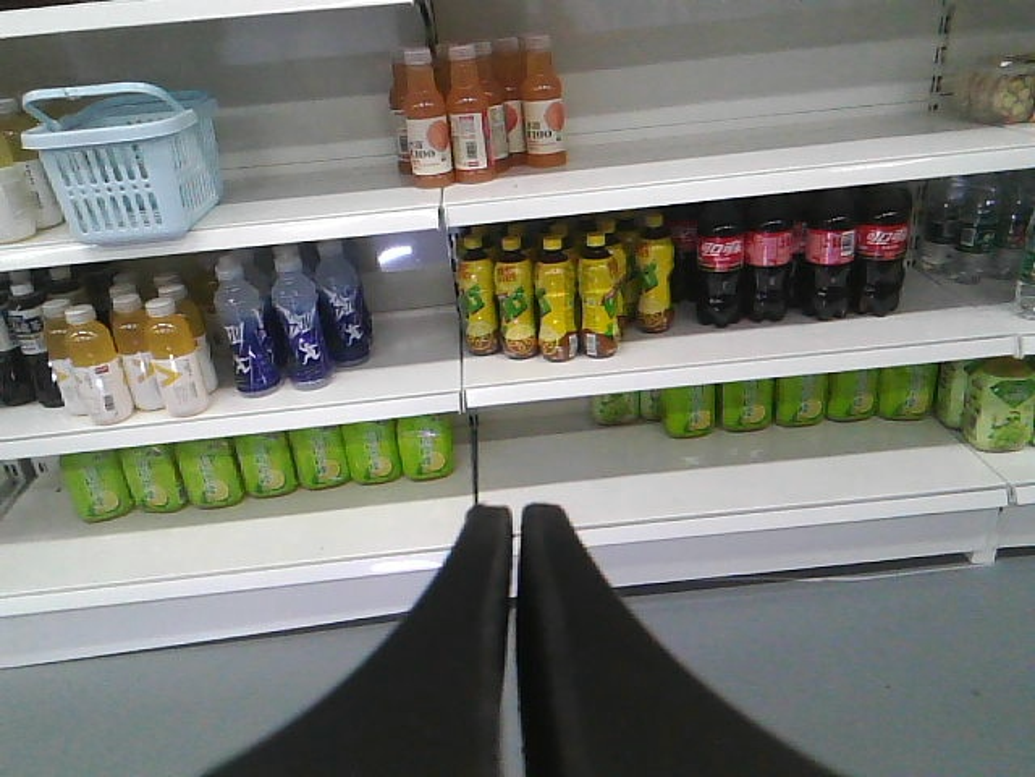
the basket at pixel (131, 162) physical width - 0.243 m
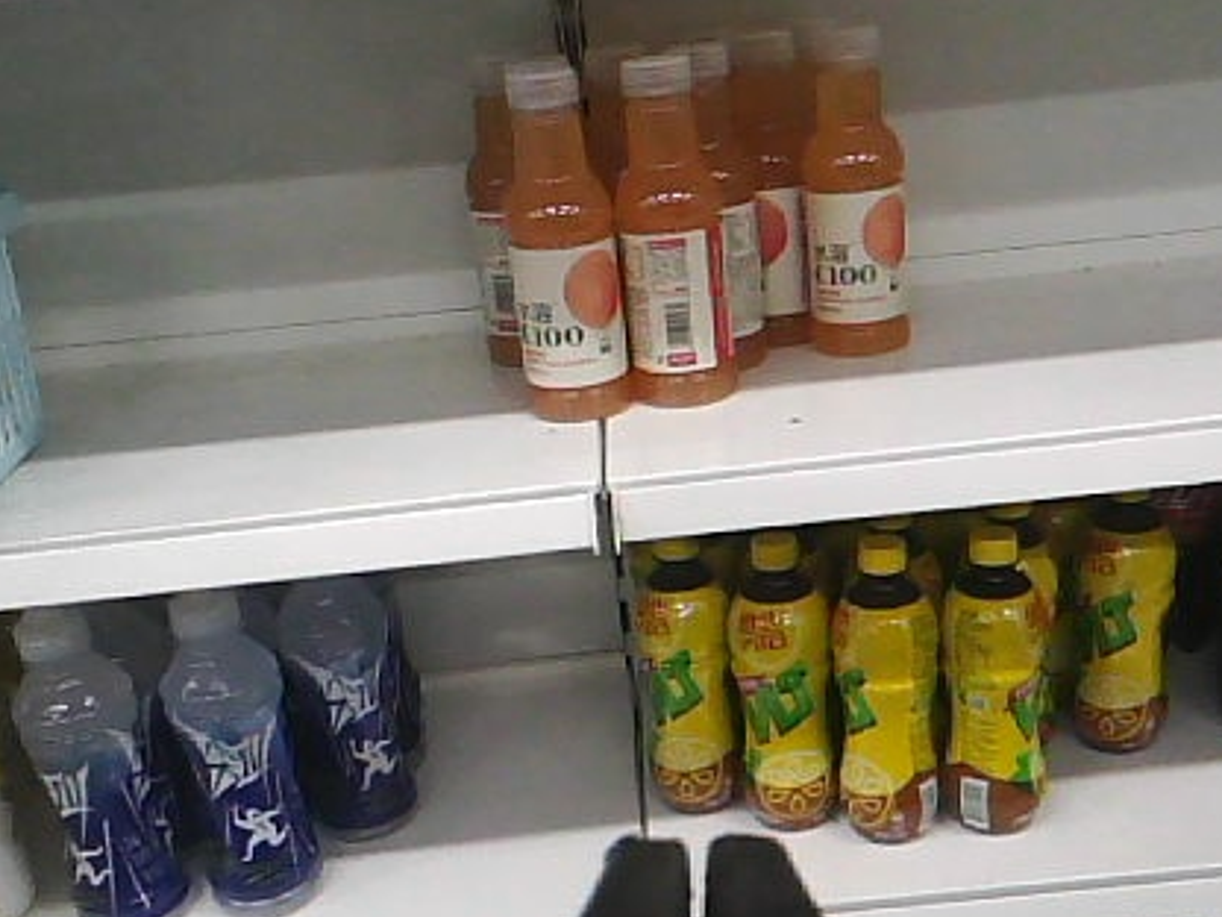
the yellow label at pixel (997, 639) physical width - 0.054 m
